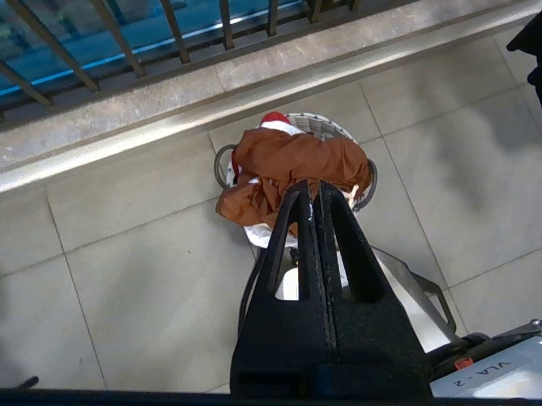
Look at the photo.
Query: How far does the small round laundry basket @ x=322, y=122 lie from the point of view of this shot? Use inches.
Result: Around 41 inches.
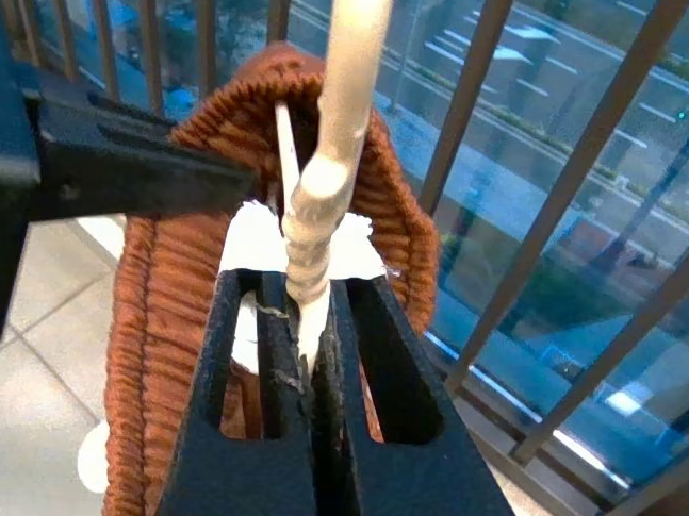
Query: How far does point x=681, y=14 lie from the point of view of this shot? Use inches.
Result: Around 22 inches.
